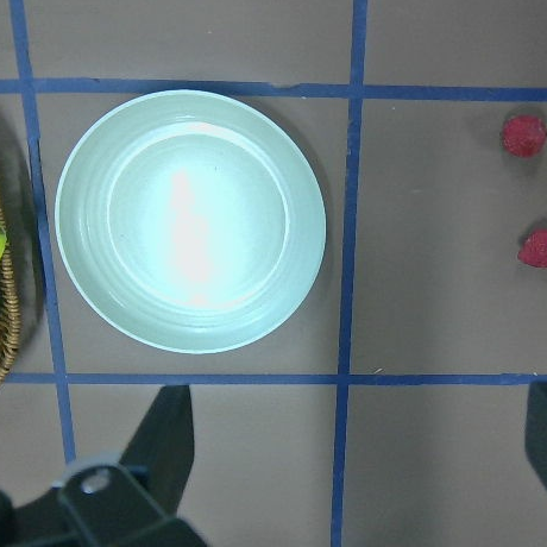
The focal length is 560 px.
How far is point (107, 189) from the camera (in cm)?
41.0
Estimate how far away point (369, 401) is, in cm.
48.1
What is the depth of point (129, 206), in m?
0.42
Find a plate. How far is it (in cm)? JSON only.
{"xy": [192, 211], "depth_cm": 42.0}
